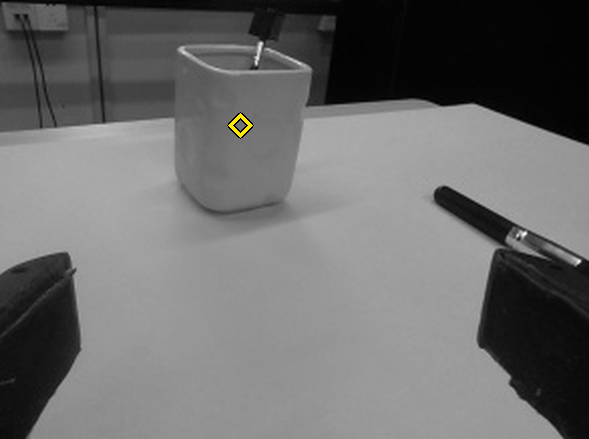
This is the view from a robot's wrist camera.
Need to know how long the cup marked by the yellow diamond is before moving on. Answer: around 13.3cm
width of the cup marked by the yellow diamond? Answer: around 9.4cm
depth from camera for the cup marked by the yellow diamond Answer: around 29.4cm
